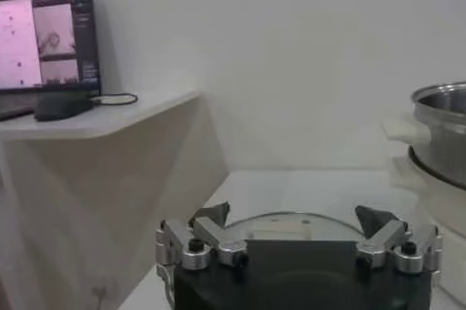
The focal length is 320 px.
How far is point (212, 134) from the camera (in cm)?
80.1
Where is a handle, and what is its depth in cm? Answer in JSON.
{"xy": [404, 129], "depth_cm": 36.6}
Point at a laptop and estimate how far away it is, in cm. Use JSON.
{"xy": [36, 31], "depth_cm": 79.4}
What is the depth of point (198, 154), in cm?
81.8
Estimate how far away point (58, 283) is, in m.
1.02
